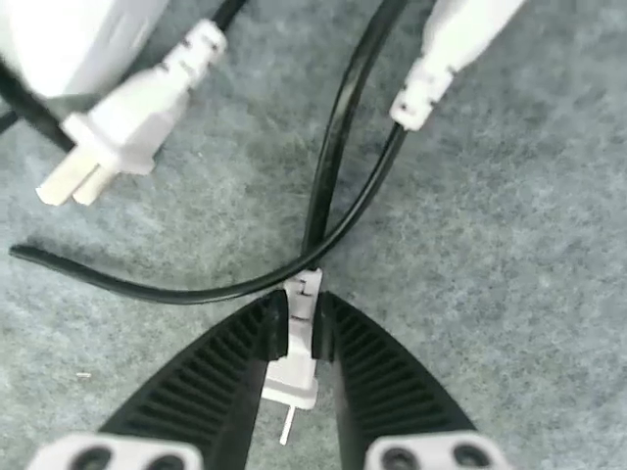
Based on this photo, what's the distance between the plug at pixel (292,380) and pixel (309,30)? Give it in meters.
0.090 m
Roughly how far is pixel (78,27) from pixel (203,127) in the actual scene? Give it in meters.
0.037 m
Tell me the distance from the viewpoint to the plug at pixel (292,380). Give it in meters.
0.123 m
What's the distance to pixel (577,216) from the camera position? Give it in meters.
0.116 m
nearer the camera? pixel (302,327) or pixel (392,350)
Pixel (392,350)
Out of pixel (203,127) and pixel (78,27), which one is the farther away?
Pixel (203,127)
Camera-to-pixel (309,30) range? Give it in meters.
0.103 m
